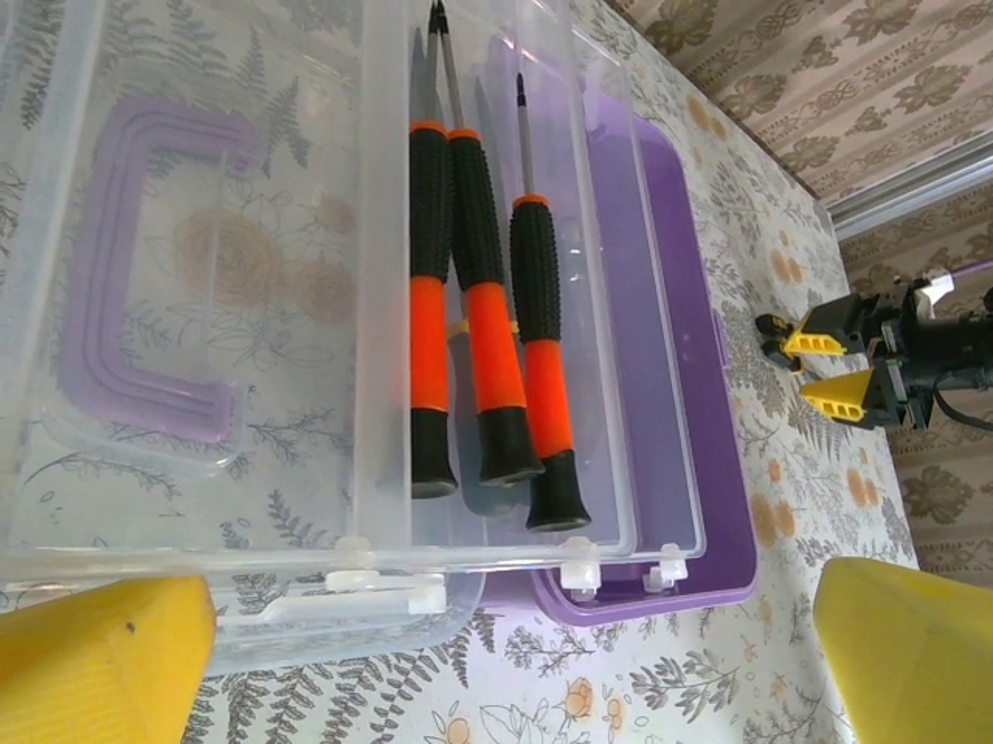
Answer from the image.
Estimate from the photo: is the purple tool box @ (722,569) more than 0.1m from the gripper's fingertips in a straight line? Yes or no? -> Yes.
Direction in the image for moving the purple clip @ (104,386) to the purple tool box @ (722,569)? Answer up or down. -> down
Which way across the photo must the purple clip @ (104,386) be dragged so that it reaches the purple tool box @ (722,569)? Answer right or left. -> right
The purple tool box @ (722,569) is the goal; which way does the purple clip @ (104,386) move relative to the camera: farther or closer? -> farther
